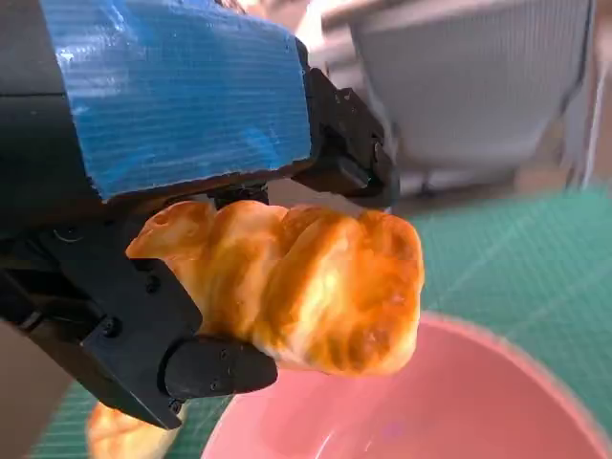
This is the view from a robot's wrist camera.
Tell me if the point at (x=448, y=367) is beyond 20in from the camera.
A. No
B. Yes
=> A
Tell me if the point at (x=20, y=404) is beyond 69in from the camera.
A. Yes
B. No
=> B
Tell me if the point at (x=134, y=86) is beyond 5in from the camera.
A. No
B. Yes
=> A
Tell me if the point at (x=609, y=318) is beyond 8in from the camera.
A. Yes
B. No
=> A
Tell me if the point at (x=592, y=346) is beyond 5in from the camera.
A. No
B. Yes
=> B
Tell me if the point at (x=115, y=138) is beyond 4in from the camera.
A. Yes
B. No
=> B
